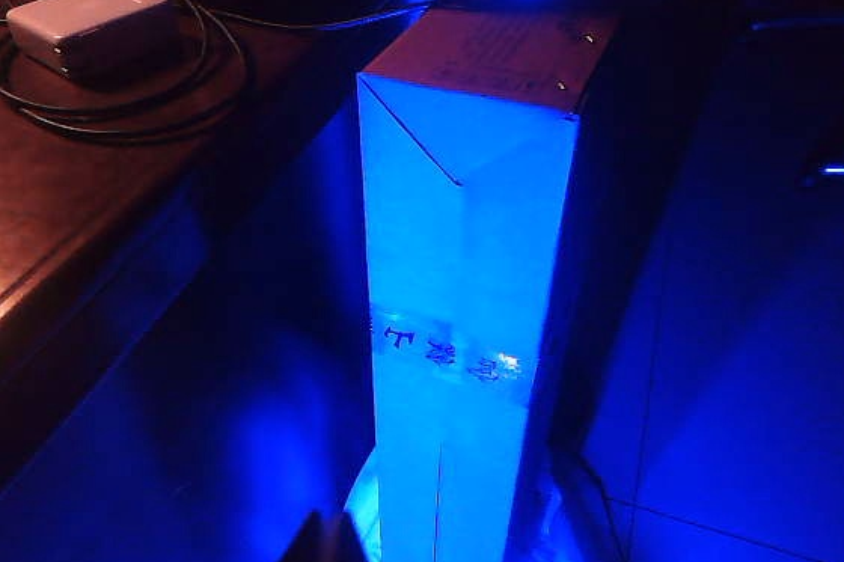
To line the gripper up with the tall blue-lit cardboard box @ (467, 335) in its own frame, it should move 50 millimetres right and 182 millimetres down.
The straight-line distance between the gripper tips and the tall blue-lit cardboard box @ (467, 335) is 334 millimetres.
